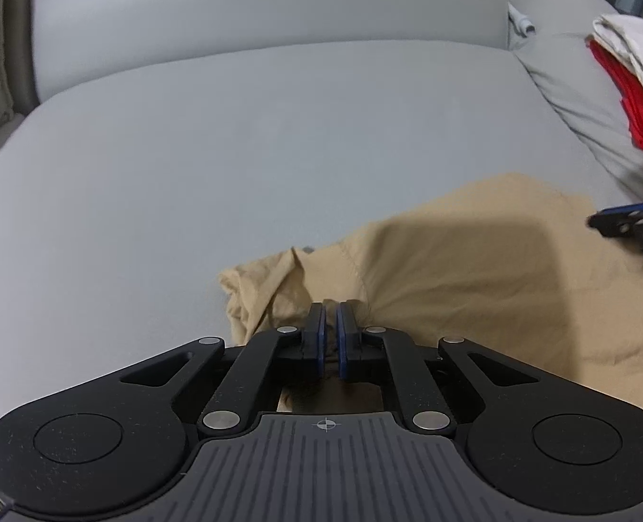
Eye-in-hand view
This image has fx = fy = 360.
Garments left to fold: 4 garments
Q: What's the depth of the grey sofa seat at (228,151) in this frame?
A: 0.308 meters
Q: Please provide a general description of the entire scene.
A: A black and grey gripper is positioned over a light grey cushioned surface, with its jaws at a bunched piece of beige fabric. Part of another dark device is visible at the right edge. Red and white fabric items lie in the upper right corner.
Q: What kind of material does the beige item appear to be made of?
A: The beige item appears to be made of woven fabric.
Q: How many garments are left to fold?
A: There are 4 garments left to fold.
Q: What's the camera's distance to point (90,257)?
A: 0.239 meters
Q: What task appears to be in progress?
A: Handling or folding a cloth item.
